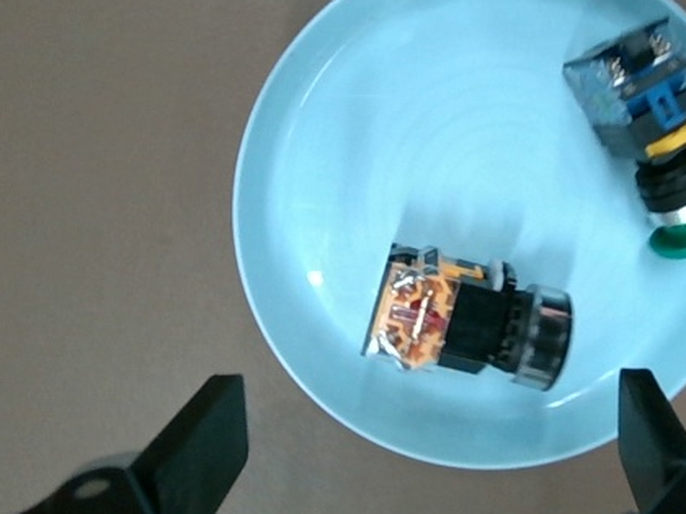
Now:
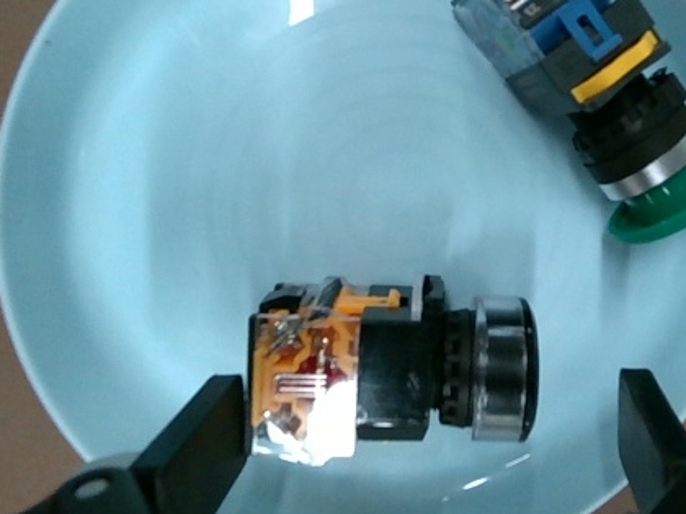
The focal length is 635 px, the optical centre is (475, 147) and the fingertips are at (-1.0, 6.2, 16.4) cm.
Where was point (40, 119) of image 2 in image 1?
[274, 107]
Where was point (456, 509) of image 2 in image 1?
[490, 428]
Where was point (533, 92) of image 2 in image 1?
[614, 140]
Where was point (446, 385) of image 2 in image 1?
[505, 340]
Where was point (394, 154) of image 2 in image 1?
[500, 164]
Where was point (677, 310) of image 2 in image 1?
[684, 313]
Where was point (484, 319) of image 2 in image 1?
[539, 301]
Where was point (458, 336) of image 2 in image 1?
[519, 308]
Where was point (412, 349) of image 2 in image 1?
[489, 310]
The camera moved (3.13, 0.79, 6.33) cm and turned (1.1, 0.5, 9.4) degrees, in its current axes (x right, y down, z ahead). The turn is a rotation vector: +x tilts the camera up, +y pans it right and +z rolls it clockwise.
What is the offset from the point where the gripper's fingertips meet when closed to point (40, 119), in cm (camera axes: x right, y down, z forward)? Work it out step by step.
In image 1: (274, 107)
Lens distortion: small
With the camera's turn undone = (274, 107) rotated by (-1.1, -0.5, -9.4) degrees = (265, 153)
Shift in x = 265 - 40 = 225 px
Pixels from centre = 265 - 475 = -210 px
Depth = (focal length * move right - pixels from centre * move ahead) / shift = (635 * 3.13 - (-210) * 6.33) / 225 = (1987.55 - (-1329.3)) / 225 = 3316.85 / 225 = 14.7 cm
Right of the camera ~ -10.2 cm
Down from the camera ~ -0.7 cm
Offset = (right, down, depth) - fingertips = (-10.2, -0.7, 14.7) - (-1.0, 6.2, 16.4) = (-9.2, -6.9, -1.7) cm
Between the fingers? no
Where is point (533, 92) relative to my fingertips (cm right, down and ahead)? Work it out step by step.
In image 1: (614, 140)
Lens distortion: small
With the camera's turn undone = (614, 140) rotated by (-1.1, -0.5, -9.4) degrees = (606, 130)
Shift in x = 606 - 533 = 73 px
Pixels from centre = 606 - 475 = 131 px
Depth = (focal length * move right - pixels from centre * move ahead) / shift = (635 * 3.13 - 131 * 6.33) / 73 = (1987.55 - 829.23) / 73 = 1158.32 / 73 = 15.9 cm
Right of the camera = (x - centre x) * depth / focal length = (533 - 475) * 15.9 / 635 = 1.5 cm
Down from the camera = (y - centre y) * depth / focal length = (92 - 147) * 15.9 / 635 = -1.4 cm
Offset = (right, down, depth) - fingertips = (1.5, -1.4, 15.9) - (-1.0, 6.2, 16.4) = (2.5, -7.6, -0.5) cm
Between the fingers? no
